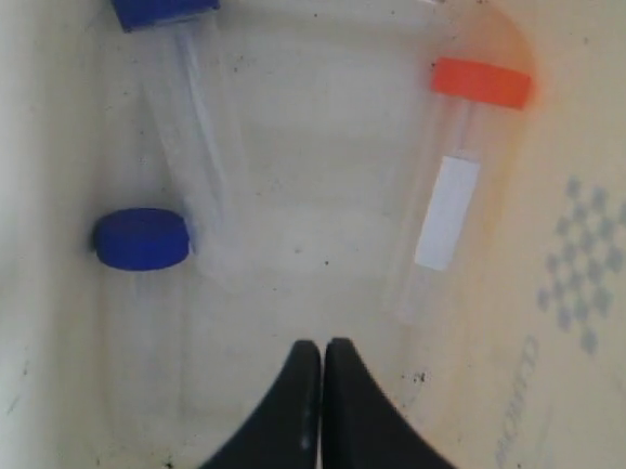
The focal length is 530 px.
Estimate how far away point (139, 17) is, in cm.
18.7
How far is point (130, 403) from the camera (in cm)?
25.0
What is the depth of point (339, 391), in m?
0.092
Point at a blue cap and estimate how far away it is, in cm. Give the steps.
Position in the image: (138, 238)
Opposite edges: (93, 239), (187, 239)
Apparent size = 187 - 93 = 94 px
True size ≈ 3.5 cm
Distance from the camera = focal length · true size / apparent size = 530 · 3.5 / 94 = 19.7 cm
